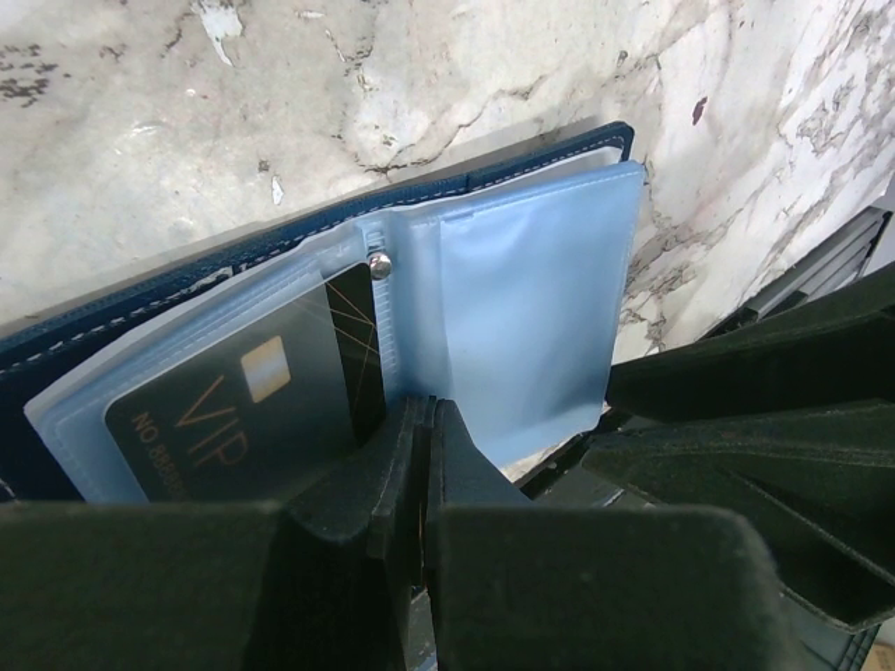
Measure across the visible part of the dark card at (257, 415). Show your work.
Physical size ≈ 5.2 cm
Endpoints: (139, 483), (377, 347)
Size in pixels = √((377 - 139)² + (483 - 347)²) = 274 px
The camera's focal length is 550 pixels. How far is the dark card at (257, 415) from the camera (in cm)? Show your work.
Distance = focal length · physical size / size in pixels = 550 · 5.2 / 274 = 10.4 cm
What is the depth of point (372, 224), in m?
0.110
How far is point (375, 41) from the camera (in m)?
0.099
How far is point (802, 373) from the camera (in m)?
0.157
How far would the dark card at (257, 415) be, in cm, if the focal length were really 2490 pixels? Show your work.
Distance = focal length · physical size / size in pixels = 2490 · 5.2 / 274 = 47.3 cm
